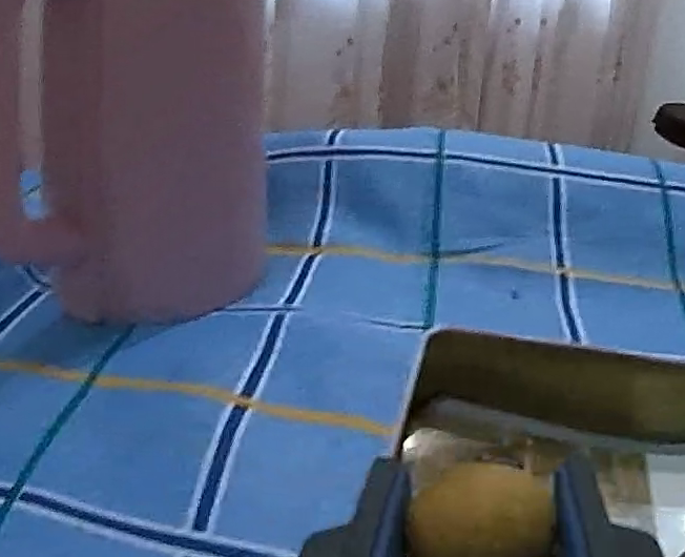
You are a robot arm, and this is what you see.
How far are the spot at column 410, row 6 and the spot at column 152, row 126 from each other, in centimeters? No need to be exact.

Approximately 118 cm

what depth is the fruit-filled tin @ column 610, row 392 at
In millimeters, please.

Approximately 233 mm

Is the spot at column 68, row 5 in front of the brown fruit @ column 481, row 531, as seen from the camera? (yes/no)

No

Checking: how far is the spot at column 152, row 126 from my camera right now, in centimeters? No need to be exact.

Approximately 30 cm

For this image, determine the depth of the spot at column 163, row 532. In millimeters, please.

Approximately 204 mm

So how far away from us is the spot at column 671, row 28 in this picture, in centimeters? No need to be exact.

Approximately 219 cm

